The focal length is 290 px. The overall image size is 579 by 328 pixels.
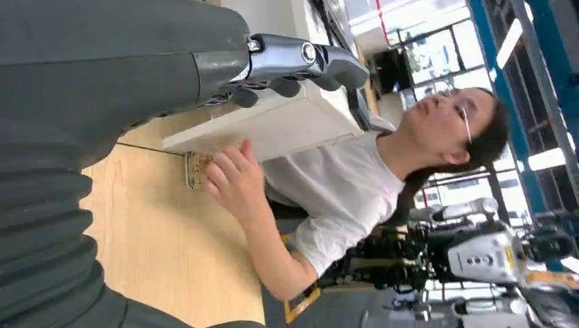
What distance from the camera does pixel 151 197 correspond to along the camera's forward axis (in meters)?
0.359
